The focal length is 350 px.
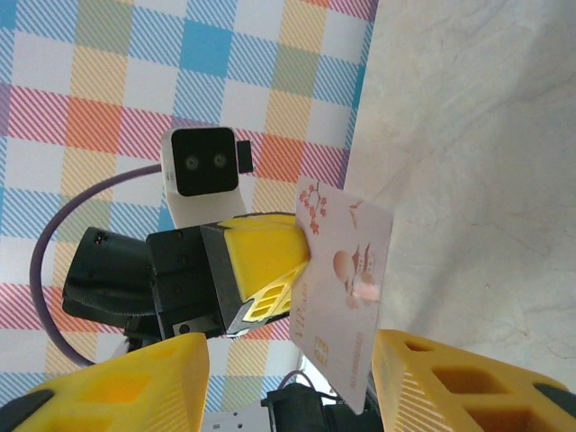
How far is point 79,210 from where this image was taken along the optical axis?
64.4 cm

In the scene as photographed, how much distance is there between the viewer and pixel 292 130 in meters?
0.713

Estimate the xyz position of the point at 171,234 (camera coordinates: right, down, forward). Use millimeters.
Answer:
(-64, 10, 202)

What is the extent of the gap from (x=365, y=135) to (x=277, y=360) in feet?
1.701

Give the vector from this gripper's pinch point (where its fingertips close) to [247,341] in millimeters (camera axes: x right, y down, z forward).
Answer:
(-81, 234, 671)

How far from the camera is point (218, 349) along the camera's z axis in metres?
0.750

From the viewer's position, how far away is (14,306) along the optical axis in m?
0.644

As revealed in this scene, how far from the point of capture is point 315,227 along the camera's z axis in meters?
0.146

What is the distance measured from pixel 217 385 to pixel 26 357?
1.214 ft

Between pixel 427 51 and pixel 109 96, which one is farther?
pixel 109 96

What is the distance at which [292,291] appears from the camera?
16.9 centimetres

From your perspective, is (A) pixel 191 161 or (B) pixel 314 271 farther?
(A) pixel 191 161

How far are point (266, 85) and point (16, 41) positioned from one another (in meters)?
0.426

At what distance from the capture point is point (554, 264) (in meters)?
0.277

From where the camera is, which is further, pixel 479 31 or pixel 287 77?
pixel 287 77

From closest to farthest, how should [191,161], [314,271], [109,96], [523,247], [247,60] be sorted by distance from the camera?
[314,271] < [191,161] < [523,247] < [109,96] < [247,60]

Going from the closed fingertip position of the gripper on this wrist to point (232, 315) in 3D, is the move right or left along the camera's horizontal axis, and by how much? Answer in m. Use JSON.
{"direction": "left", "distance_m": 0.026}

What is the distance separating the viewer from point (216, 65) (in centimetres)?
66.1

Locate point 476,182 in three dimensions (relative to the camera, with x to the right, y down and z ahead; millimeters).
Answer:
(200, -36, 366)

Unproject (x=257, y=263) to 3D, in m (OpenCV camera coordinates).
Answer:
(-0.011, 0.020, 0.156)

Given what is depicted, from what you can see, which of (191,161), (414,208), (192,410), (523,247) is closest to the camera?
(192,410)

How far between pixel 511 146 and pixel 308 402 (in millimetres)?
375

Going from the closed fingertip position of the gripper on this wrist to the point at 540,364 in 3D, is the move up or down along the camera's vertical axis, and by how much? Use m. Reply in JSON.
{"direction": "down", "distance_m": 0.082}

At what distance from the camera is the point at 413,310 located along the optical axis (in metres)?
0.436

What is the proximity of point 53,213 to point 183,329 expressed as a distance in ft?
1.874

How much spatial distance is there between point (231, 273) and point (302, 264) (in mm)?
34

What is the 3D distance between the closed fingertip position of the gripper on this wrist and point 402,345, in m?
0.029
